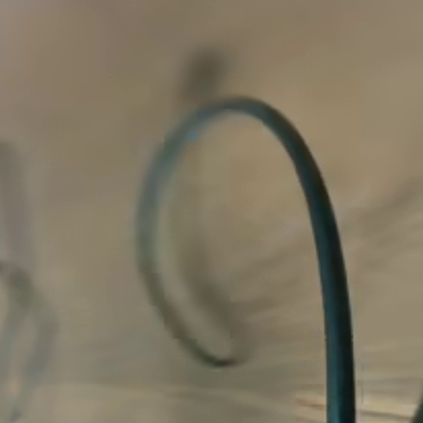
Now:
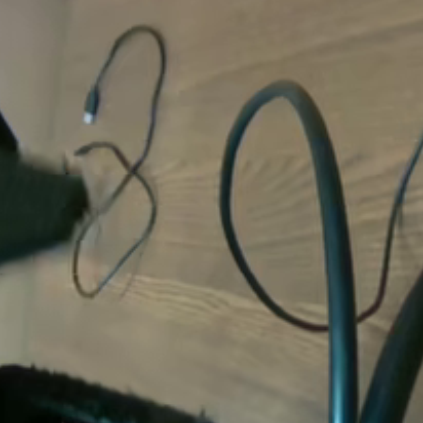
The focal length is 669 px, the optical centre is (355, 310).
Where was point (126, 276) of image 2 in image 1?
[48, 387]
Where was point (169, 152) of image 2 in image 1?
[41, 257]
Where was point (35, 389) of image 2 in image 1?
moved
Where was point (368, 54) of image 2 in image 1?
[151, 125]
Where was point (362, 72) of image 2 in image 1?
[152, 145]
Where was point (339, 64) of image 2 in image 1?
[133, 141]
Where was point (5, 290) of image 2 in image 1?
out of view
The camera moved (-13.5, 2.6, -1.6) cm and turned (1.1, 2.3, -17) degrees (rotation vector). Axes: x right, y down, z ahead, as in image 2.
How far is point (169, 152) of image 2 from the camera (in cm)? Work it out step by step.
Same point in image 1: (41, 257)
Lens distortion: small
Without the rotation = (41, 257) rotated by (-1.1, -2.3, 17) degrees = (37, 174)
Parallax in x = 37 − 169 = -132 px
Pixels from centre = 37 − 355 = -318 px
Depth = (focal length × move right − pixels from centre × move ahead) ÷ parallax = (669 × (-13.5) − (-318) × (-1.6)) ÷ (-132) = (-9031.5 − 508.8) ÷ (-132) = -9540.3 ÷ (-132) = 72.3 cm
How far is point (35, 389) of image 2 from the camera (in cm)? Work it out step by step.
Same point in image 1: it moved, so can't triangulate
Estimated depth ≈ 20.0 cm
